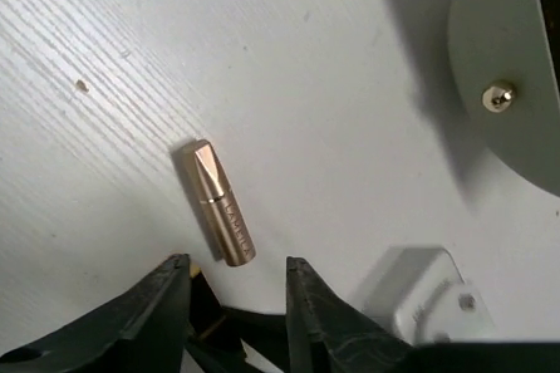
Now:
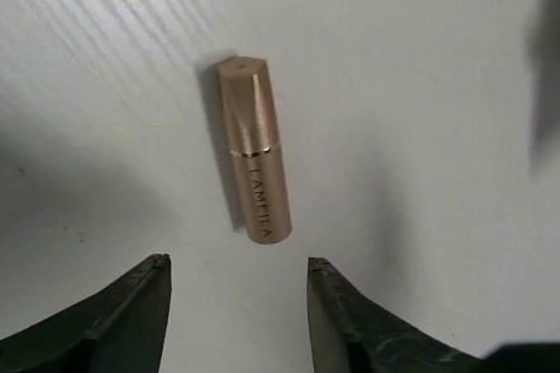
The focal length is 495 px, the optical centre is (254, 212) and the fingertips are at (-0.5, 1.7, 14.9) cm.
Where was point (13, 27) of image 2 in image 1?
[40, 149]
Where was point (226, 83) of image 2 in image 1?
[187, 157]
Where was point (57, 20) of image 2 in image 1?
[67, 141]
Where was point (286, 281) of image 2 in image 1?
[257, 295]
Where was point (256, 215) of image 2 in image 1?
[230, 241]
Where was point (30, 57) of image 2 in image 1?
[52, 164]
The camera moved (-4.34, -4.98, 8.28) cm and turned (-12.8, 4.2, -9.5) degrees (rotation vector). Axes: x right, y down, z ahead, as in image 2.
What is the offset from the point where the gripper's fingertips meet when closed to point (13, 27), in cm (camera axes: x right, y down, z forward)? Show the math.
Match in image 1: (40, 149)
Lens distortion: small
Without the rotation = (40, 149) rotated by (12.8, -4.2, 9.5) degrees = (4, -15)
Disparity in y = -15 - 27 = -42 px
Pixels from centre = -15 - 212 = -227 px
Depth = (focal length * move down - pixels from centre * move ahead) / disparity = (495 * (-4.98) - (-227) * 8.28) / (-42) = (-2465.1 - (-1879.56)) / (-42) = -585.54 / (-42) = 13.9 cm
Right of the camera = (x - centre x) * depth / focal length = (13 - 254) * 13.9 / 495 = -6.8 cm
Down from the camera = (y - centre y) * depth / focal length = (27 - 212) * 13.9 / 495 = -5.2 cm
From the fingertips = (right, down, depth) - fingertips = (-6.8, -5.2, 13.9) - (-0.5, 1.7, 14.9) = (-6.3, -6.9, -1.0) cm
Would the fingertips close on that exact spot? no
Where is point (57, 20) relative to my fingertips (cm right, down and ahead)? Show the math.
Match in image 1: (67, 141)
Lens distortion: small
Without the rotation = (67, 141) rotated by (12.8, -4.2, 9.5) degrees = (35, -19)
Disparity in y = -19 - 20 = -39 px
Pixels from centre = -19 - 212 = -231 px
Depth = (focal length * move down - pixels from centre * move ahead) / disparity = (495 * (-4.98) - (-231) * 8.28) / (-39) = (-2465.1 - (-1912.68)) / (-39) = -552.42 / (-39) = 14.2 cm
Right of the camera = (x - centre x) * depth / focal length = (57 - 254) * 14.2 / 495 = -5.7 cm
Down from the camera = (y - centre y) * depth / focal length = (20 - 212) * 14.2 / 495 = -5.5 cm
From the fingertips = (right, down, depth) - fingertips = (-5.7, -5.5, 14.2) - (-0.5, 1.7, 14.9) = (-5.2, -7.2, -0.7) cm
Would the fingertips close on that exact spot? no
